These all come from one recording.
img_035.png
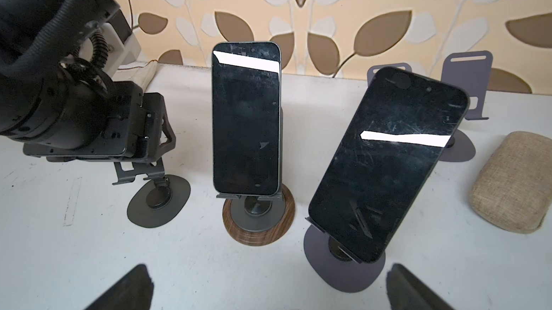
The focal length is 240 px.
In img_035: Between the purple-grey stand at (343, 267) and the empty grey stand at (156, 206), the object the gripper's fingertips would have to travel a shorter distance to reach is the purple-grey stand.
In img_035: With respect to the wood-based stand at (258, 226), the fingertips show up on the right side of the frame.
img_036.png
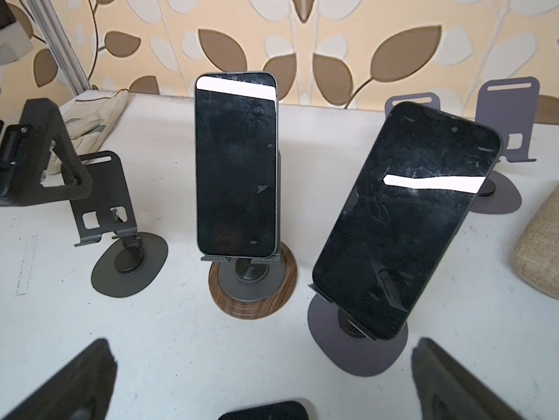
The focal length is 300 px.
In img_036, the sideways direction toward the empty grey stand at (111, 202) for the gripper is left.
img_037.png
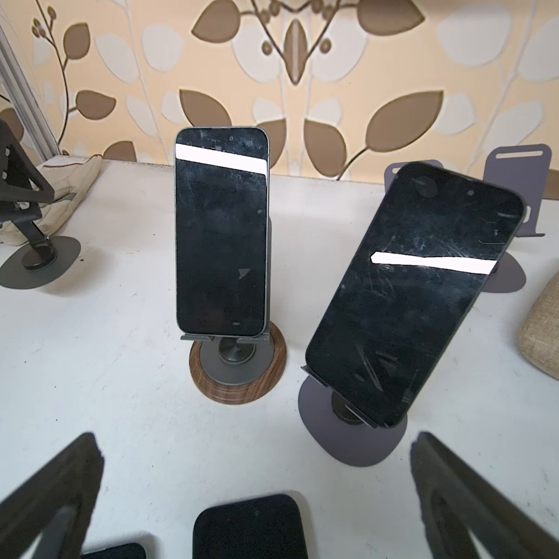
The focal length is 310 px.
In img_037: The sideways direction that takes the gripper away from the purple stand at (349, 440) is left.
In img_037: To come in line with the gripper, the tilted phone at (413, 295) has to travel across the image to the left.
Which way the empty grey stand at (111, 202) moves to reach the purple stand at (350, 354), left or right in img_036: right.
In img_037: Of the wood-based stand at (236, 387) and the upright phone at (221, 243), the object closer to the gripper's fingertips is the upright phone.
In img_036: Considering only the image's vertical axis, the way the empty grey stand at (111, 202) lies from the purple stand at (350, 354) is up.
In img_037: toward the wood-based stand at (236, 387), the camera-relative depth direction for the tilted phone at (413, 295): farther
